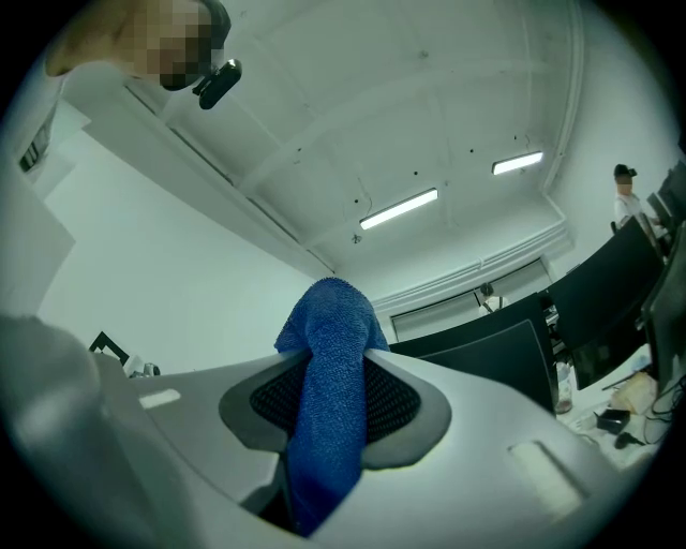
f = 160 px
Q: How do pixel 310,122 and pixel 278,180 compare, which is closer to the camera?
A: pixel 310,122
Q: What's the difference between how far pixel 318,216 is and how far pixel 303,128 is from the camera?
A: 125cm
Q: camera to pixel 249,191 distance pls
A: 206cm
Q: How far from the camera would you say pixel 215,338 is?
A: 101cm
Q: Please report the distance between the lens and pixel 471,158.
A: 192cm
